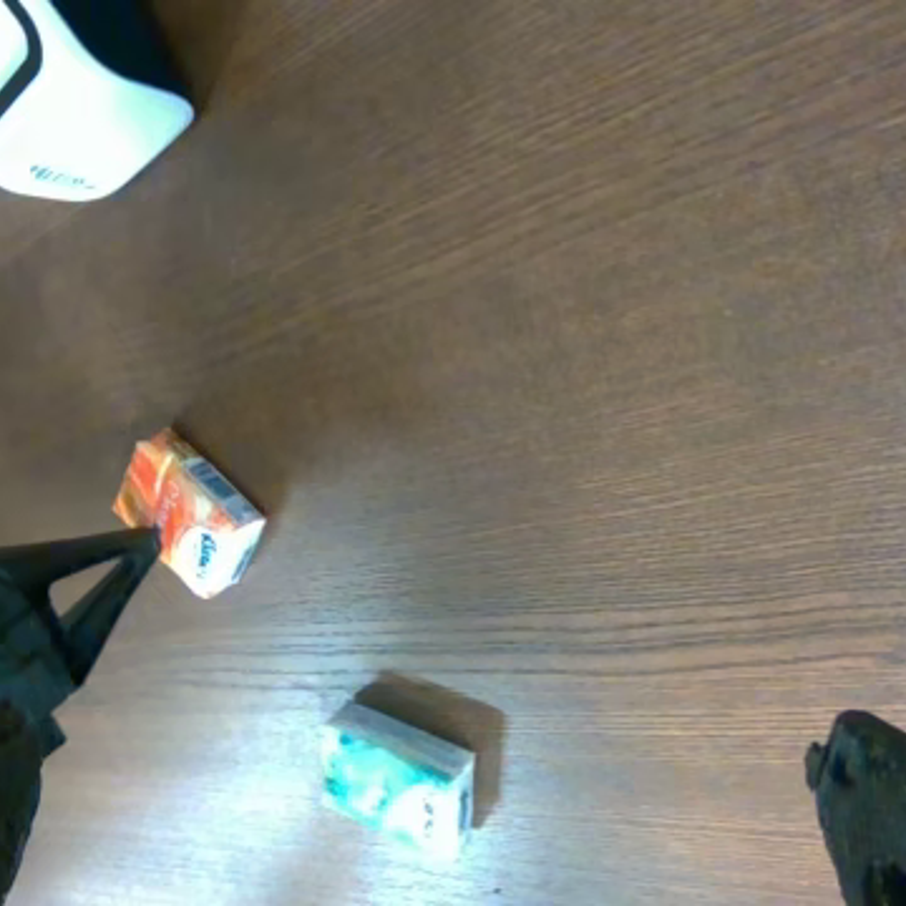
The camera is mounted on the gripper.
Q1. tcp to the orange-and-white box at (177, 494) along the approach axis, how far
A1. 28.7 cm

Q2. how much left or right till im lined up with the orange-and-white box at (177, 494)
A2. 12.5 cm to the left

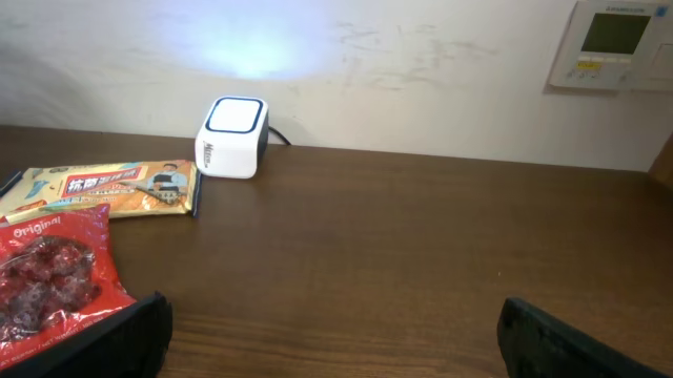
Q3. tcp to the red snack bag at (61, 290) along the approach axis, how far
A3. 12.7 cm

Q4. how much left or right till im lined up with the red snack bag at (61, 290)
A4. 20.7 cm to the left

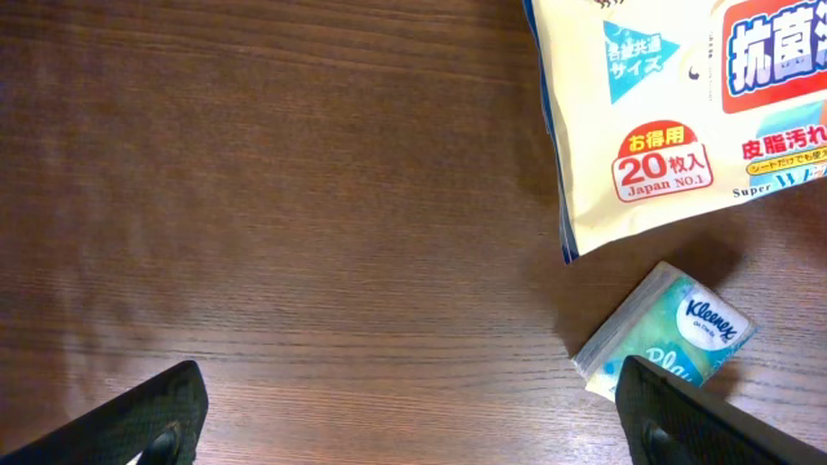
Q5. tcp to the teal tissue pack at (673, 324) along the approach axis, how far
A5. 9.2 cm

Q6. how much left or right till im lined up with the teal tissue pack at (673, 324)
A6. 12.6 cm to the right

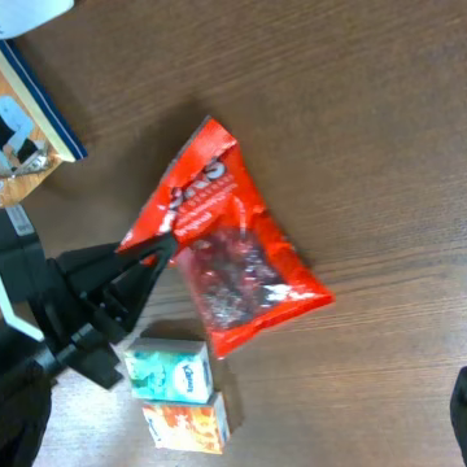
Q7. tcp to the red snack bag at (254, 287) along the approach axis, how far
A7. 20.7 cm

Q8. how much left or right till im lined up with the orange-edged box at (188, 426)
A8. 5.7 cm to the left

